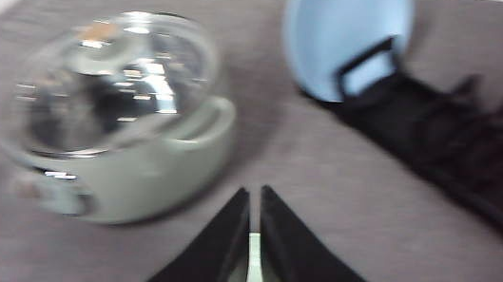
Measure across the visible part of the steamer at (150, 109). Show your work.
Actual span ≈ 23.7 cm
Edges: (6, 152), (228, 86)
Span in the image = √((228 - 6)² + (152 - 86)²) = 232 px
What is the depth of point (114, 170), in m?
0.41
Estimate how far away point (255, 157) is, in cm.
54.1
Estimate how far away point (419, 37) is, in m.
0.67
